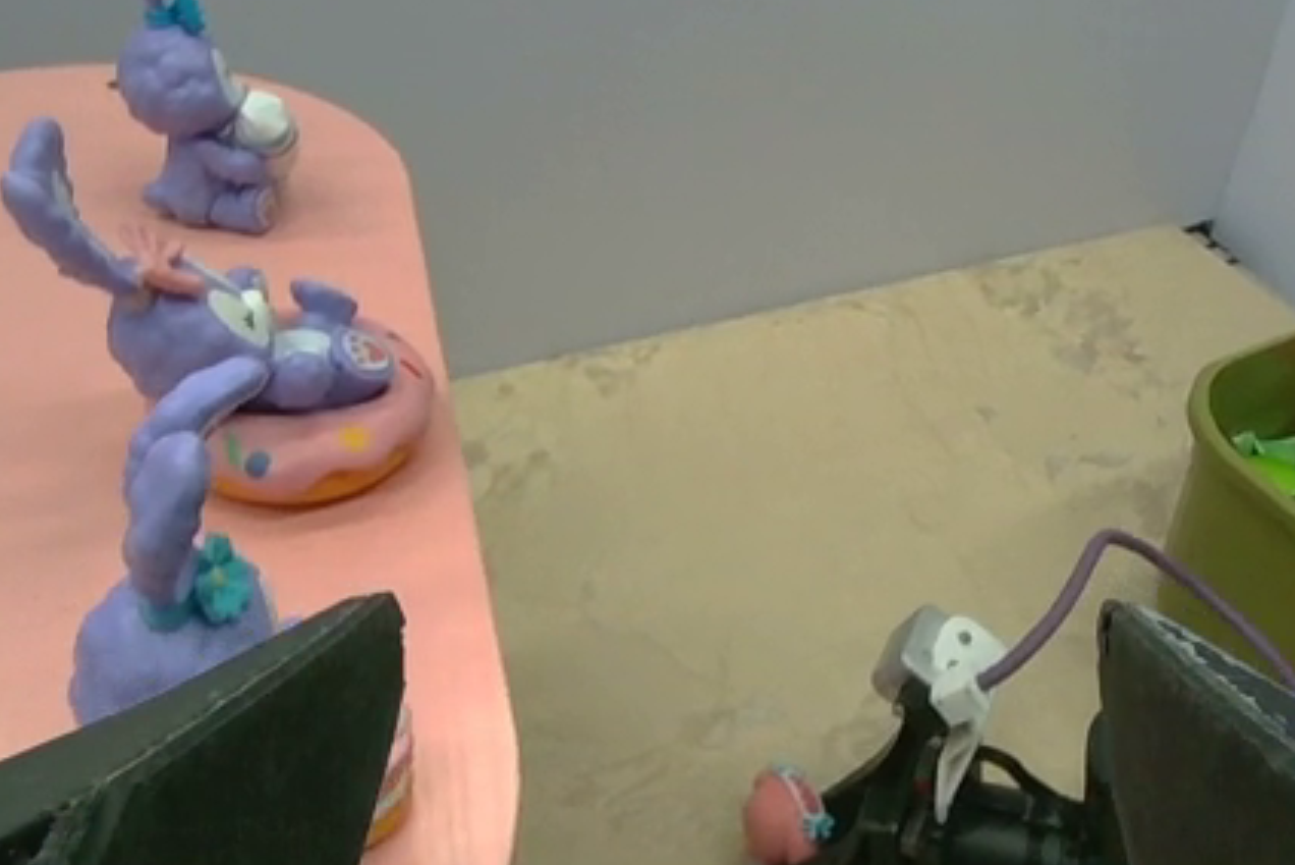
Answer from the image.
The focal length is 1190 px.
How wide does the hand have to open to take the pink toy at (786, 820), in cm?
I'd estimate 3.9 cm.
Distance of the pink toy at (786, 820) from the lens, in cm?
Close to 56.4 cm.
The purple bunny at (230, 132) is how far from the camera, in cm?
Looks like 33.4 cm.
